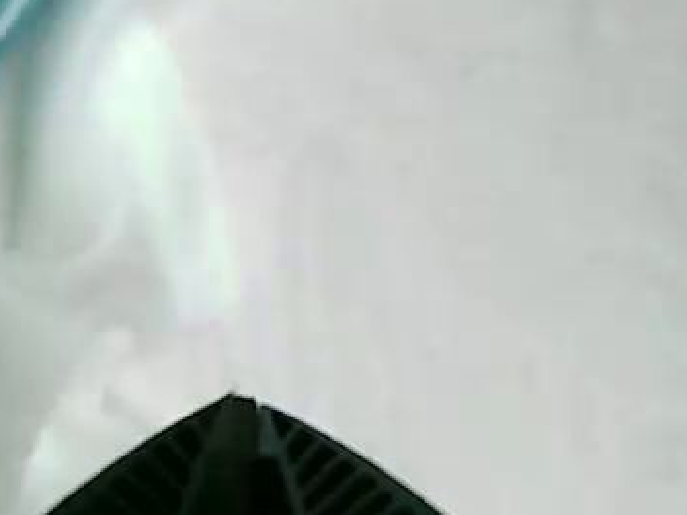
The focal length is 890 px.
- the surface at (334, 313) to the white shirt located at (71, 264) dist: 5.1 cm
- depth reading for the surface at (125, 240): 16.3 cm
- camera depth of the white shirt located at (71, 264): 16.5 cm
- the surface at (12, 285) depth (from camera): 16.5 cm
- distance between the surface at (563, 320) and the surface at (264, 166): 6.1 cm
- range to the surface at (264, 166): 15.8 cm
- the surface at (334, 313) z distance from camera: 16.6 cm
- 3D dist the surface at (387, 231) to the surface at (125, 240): 4.9 cm
